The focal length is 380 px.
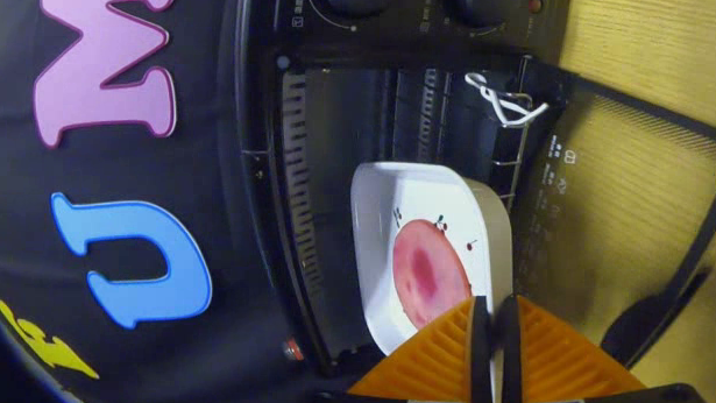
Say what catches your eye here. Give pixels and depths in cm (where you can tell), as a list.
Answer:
- wire rack [509,148]
- black toaster oven [398,59]: 16.8 cm
- glass door [642,199]

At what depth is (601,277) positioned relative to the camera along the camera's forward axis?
0.221 m

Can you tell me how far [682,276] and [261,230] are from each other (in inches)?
9.33

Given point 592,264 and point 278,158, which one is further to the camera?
point 592,264

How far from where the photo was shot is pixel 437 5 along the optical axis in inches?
5.97

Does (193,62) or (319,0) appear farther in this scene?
(193,62)

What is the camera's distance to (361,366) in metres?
0.296

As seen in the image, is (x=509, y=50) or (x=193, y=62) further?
(x=193, y=62)

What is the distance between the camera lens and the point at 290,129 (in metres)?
0.181

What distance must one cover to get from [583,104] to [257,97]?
0.618 ft

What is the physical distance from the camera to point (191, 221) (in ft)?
2.210

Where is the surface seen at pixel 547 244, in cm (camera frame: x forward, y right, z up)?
(26.3, 14.0, -4.1)

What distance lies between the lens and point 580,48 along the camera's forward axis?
187 millimetres

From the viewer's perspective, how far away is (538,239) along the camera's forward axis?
0.889 ft

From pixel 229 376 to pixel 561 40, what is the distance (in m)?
1.022

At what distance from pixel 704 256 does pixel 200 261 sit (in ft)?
2.519

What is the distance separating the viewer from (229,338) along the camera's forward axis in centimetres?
80.9

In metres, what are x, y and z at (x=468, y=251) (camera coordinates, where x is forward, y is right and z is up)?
(0.165, 0.048, -0.026)
